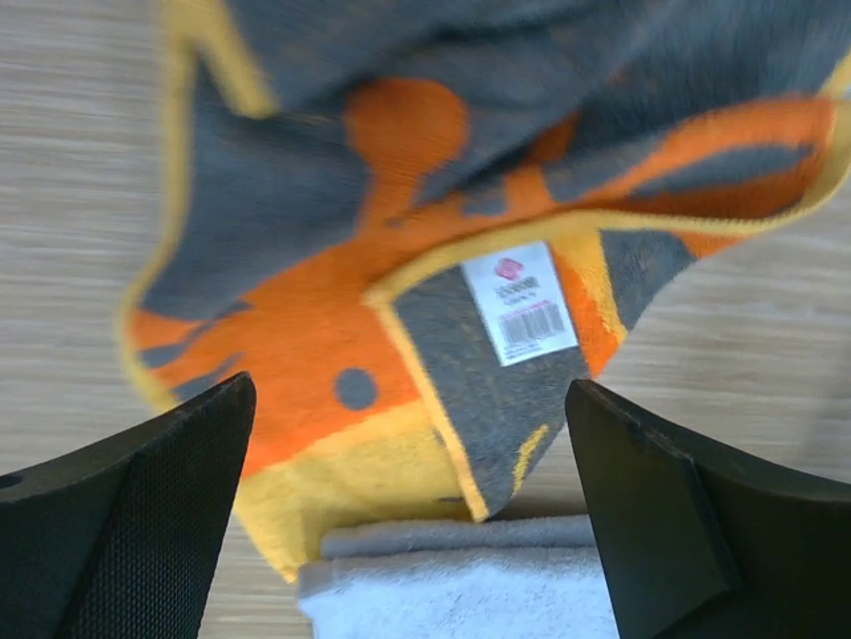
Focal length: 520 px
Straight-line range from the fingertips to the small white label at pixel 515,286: 6.5cm.
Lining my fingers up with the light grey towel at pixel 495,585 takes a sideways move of 3.5cm right.
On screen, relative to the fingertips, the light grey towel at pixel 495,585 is lower.
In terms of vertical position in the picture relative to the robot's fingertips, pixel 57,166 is further up.
